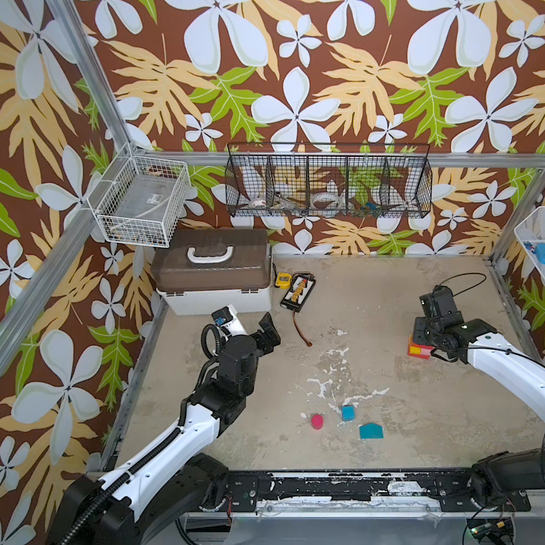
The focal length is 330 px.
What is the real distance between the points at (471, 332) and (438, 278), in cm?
58.7
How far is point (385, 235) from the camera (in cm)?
120.3
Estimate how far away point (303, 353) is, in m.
0.986
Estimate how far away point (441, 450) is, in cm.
82.3
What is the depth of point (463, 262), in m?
1.234
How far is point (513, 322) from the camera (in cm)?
108.3
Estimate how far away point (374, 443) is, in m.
0.828
